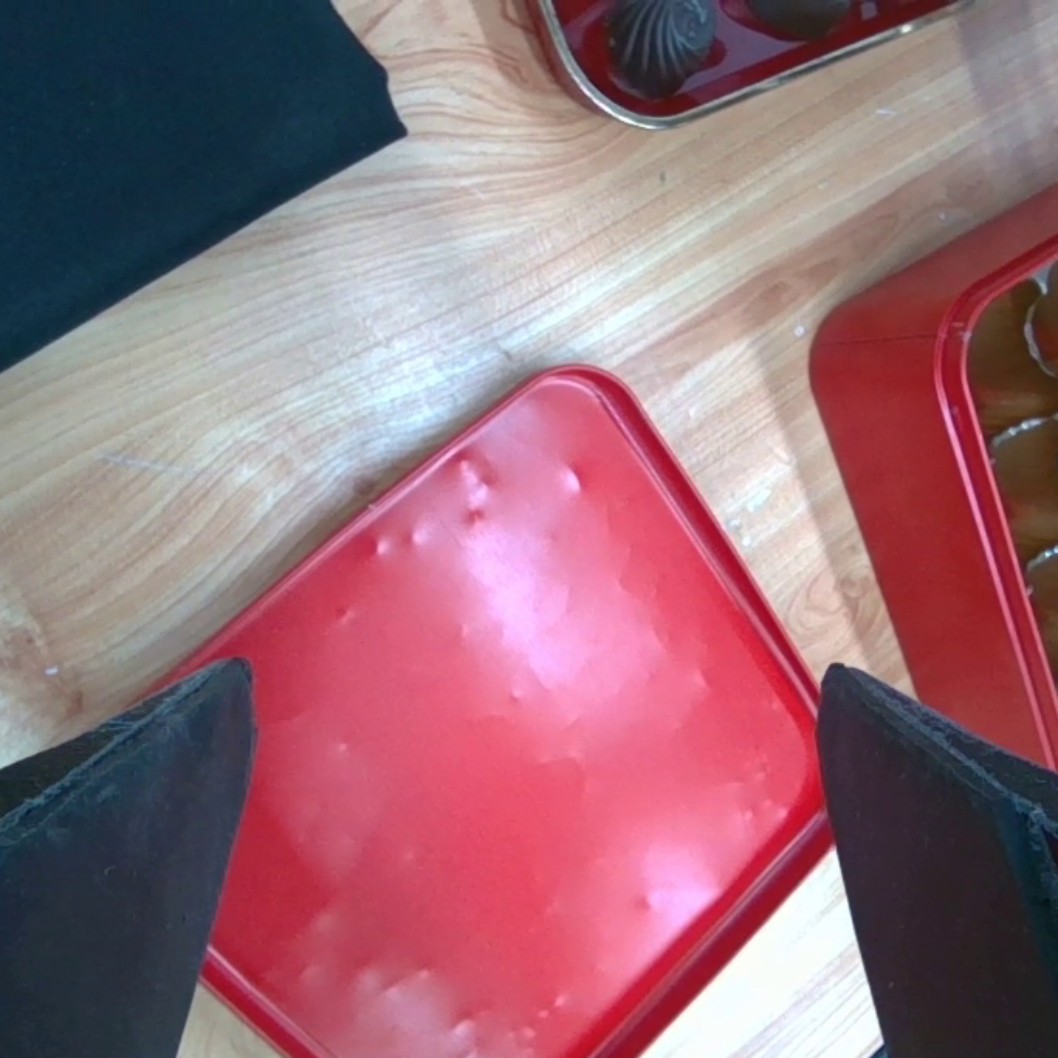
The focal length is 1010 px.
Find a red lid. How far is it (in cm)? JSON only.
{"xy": [535, 831], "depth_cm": 29.9}
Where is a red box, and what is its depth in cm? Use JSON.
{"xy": [886, 366], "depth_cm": 28.8}
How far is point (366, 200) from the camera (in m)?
0.254
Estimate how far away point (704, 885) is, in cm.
32.8
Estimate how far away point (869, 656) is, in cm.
34.4
